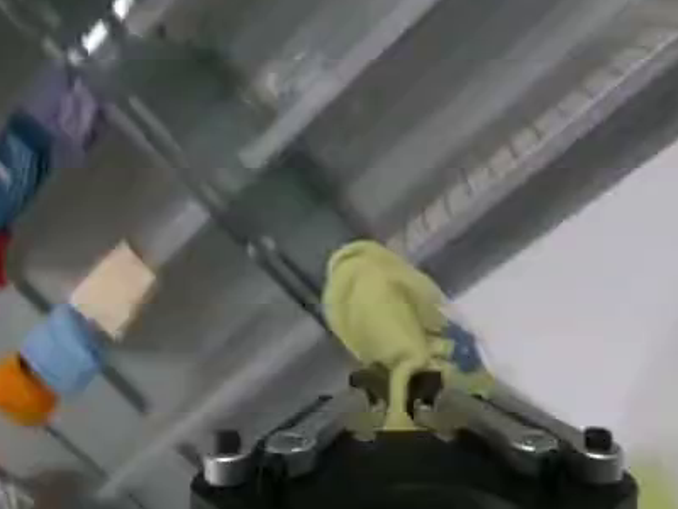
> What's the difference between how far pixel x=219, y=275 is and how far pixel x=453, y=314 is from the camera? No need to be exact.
1.0 meters
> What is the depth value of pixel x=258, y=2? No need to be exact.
1.3 meters
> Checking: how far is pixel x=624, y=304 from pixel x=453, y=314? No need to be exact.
0.2 meters
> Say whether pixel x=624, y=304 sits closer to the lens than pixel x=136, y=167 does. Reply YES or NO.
YES
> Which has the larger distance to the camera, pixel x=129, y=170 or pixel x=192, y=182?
Pixel x=129, y=170
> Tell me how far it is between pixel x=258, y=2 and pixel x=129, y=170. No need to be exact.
0.6 meters
